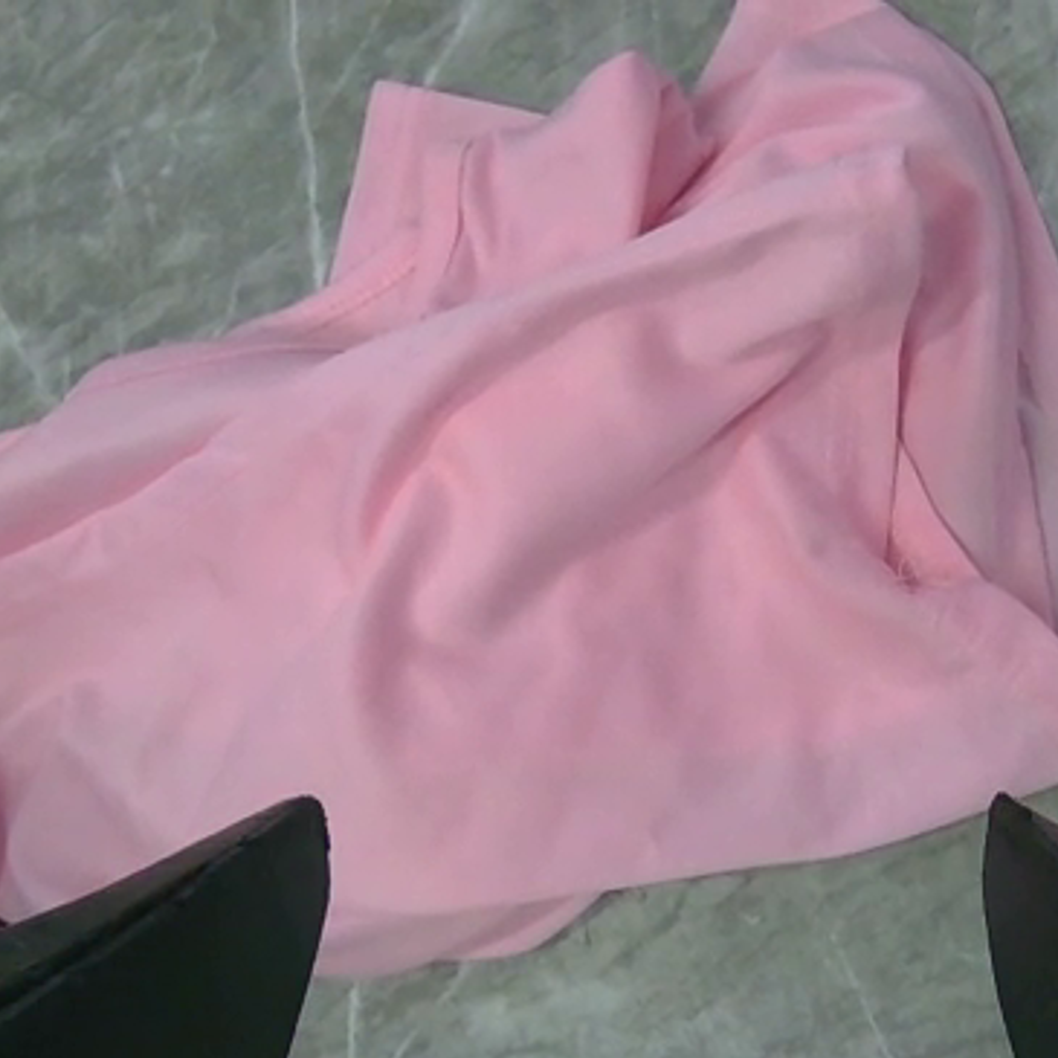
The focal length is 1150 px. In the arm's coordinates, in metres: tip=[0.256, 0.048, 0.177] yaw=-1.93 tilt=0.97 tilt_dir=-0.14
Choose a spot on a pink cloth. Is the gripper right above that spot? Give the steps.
Pink cloth: pixel (662, 523)
Spot straight below the gripper: (851, 799)
Offset right in the picture: about -0.048 m
Offset up in the picture: about 0.073 m
Picture right, in the arm's axes = (cos(yaw), sin(yaw)) = (cos(-1.93), sin(-1.93)) = (-0.352, -0.936)
Picture up, in the arm's axes = (-sin(yaw), cos(yaw)) = (0.936, -0.352)
Move = offset right * picture right + offset up * picture up = -0.048 * (-0.352, -0.936) + 0.073 * (0.936, -0.352) = (0.085, 0.019) m
Target = tip + move = (0.256, 0.048) + (0.085, 0.019) = (0.341, 0.067) m
Distance to move = sqrt(0.085^2 + 0.019^2) = 0.087 m
Lined up (within 0.02 m)? 0.087 >= 0.02, so no
